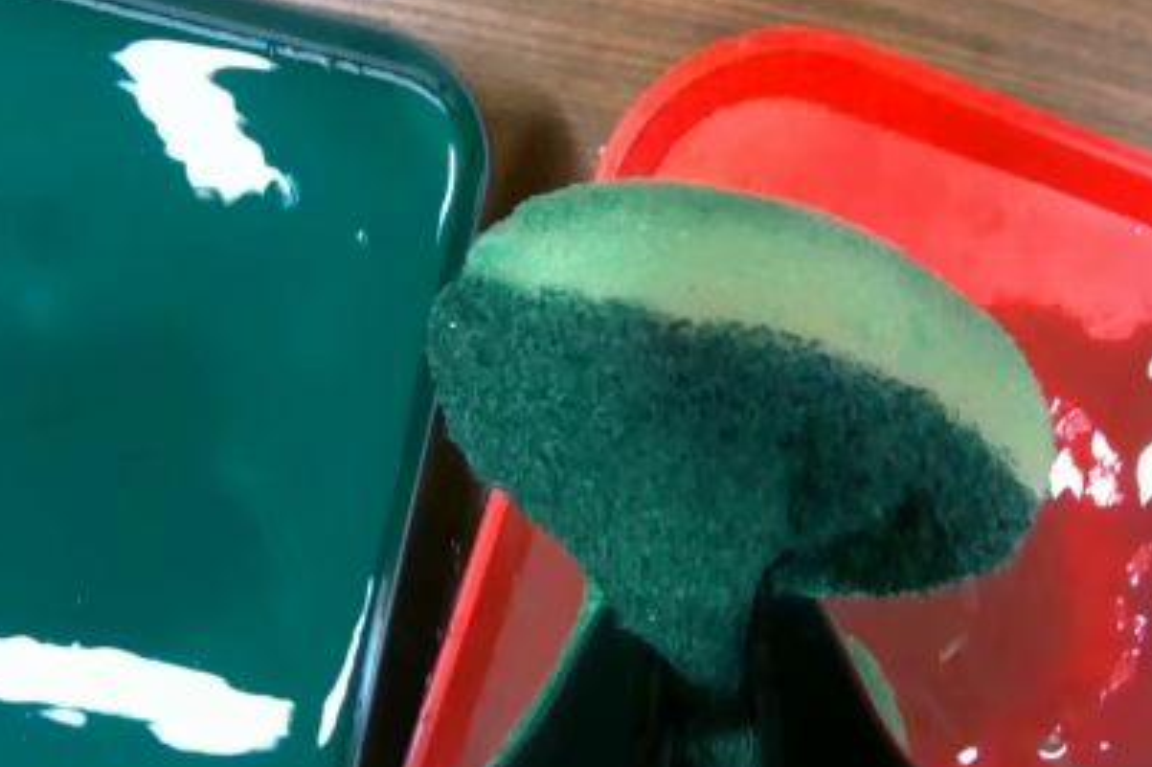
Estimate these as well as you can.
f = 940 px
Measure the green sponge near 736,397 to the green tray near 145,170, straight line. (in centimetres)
18.8 cm
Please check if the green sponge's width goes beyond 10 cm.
no
